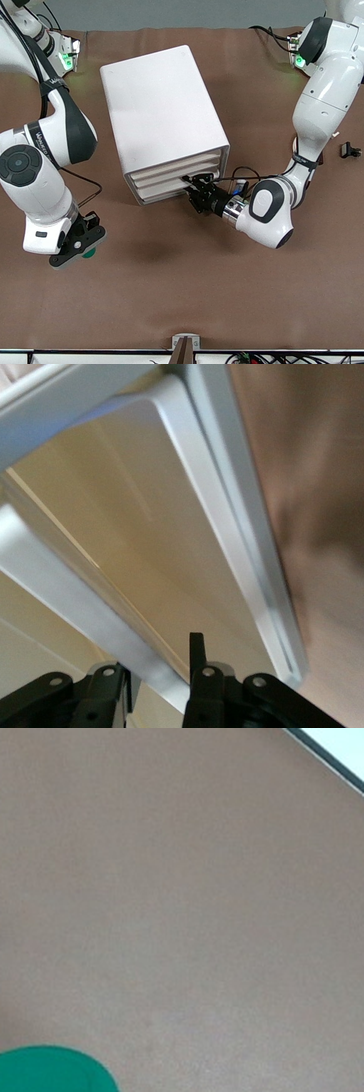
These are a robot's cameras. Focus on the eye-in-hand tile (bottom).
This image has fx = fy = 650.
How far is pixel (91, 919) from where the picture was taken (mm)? about 388 mm
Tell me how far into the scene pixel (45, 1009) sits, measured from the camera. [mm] about 377 mm
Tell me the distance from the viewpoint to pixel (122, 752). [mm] about 401 mm
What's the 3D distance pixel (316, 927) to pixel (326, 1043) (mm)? about 73 mm
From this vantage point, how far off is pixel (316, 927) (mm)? about 422 mm
